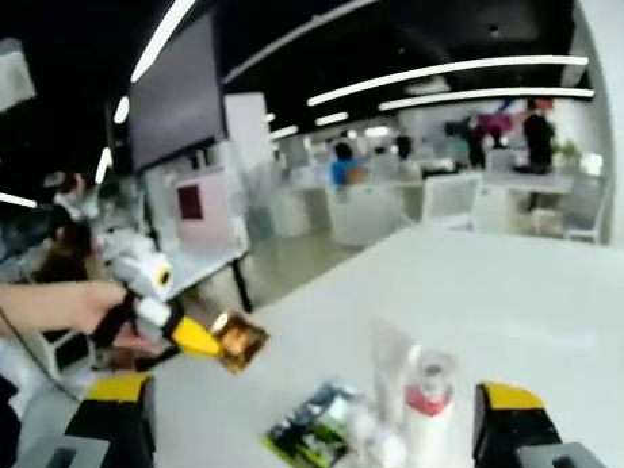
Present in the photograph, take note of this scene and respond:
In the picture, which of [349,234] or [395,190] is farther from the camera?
[349,234]

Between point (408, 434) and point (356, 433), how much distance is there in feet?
0.176

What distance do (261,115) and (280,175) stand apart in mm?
1460

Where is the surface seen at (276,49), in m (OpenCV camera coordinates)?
(-0.453, -2.443, 3.201)

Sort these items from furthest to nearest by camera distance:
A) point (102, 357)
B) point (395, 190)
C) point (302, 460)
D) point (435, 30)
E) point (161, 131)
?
1. point (435, 30)
2. point (395, 190)
3. point (102, 357)
4. point (161, 131)
5. point (302, 460)

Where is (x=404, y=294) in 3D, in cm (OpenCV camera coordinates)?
(22.5, 14.5, 66.6)

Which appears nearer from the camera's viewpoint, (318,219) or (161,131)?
(161,131)

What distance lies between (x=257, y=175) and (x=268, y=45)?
1917 mm

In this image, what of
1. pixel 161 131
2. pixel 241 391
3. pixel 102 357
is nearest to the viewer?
pixel 241 391

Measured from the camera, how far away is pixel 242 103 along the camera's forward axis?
14.872 feet

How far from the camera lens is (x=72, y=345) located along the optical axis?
1.032 m

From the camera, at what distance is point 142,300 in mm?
268

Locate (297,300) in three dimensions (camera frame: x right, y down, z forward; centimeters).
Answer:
(-3.8, 17.4, 73.2)

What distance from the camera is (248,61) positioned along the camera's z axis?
3415mm

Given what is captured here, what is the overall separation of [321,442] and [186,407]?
9.84 inches

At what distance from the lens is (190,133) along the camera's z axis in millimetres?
636

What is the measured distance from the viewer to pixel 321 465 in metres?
0.264

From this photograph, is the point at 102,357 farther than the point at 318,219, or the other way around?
the point at 318,219

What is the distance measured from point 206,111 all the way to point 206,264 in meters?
0.394

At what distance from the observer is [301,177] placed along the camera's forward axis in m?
3.677

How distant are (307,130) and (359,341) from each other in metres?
5.397

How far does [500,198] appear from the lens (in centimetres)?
195.1

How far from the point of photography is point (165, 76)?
664mm
